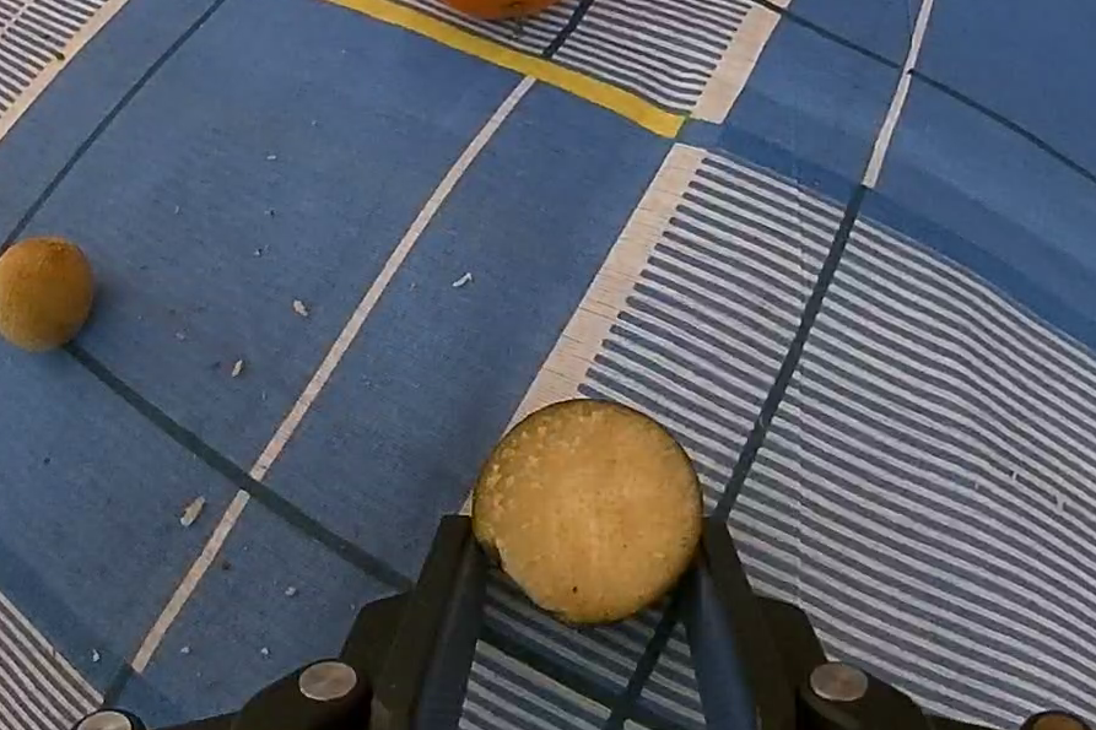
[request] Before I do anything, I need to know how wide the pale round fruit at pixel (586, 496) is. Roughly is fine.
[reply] Roughly 3 centimeters
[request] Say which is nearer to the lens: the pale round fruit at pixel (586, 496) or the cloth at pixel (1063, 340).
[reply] The pale round fruit
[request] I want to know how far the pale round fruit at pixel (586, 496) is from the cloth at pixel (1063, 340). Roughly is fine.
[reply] Roughly 11 centimeters
